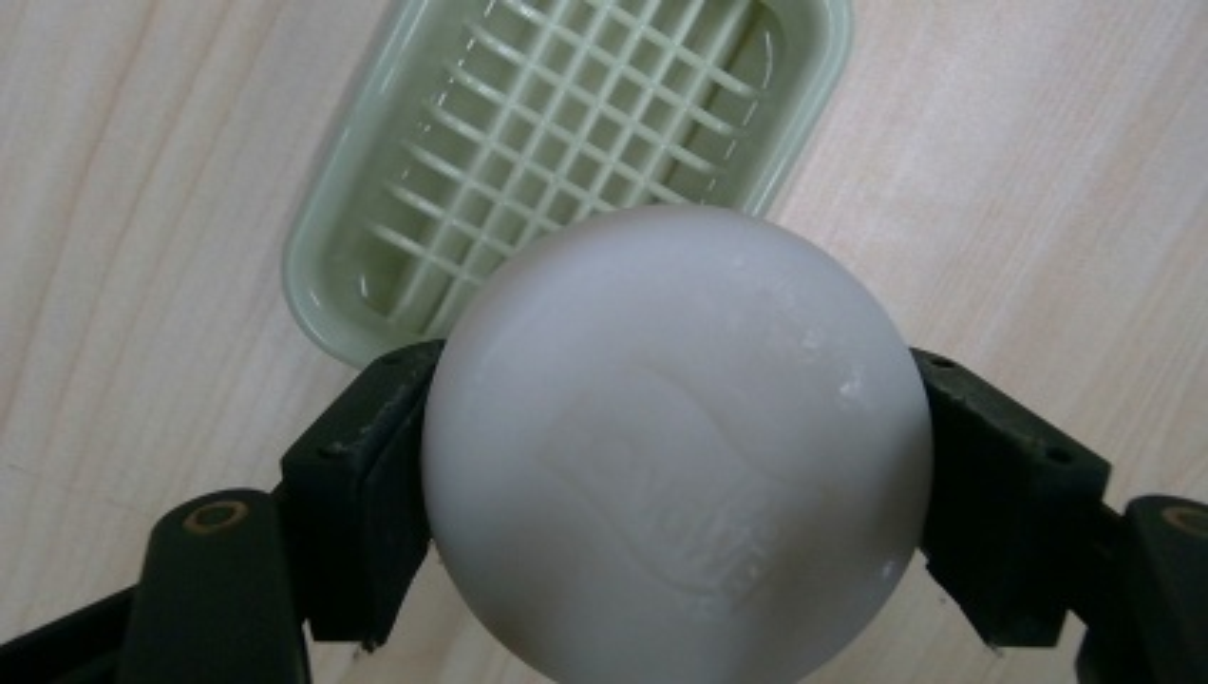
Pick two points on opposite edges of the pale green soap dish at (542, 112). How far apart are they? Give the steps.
Actual size ≈ 9.4 cm
Edges: (314, 182), (779, 182)
Size in the image = 779 - 314 = 465 px
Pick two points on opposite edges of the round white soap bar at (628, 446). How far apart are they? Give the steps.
Actual size ≈ 6.2 cm
Edges: (425, 446), (930, 446)
Size in the image = 930 - 425 = 505 px
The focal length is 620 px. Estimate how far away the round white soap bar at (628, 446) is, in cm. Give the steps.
Distance = focal length · actual size / size in the image = 620 · 6.2 / 505 = 7.6 cm
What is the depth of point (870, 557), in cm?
7.4
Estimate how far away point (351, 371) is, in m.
0.162
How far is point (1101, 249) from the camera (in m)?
0.168
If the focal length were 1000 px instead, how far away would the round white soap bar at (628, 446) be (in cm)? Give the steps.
Distance = focal length · actual size / size in the image = 1000 · 6.2 / 505 = 12.3 cm
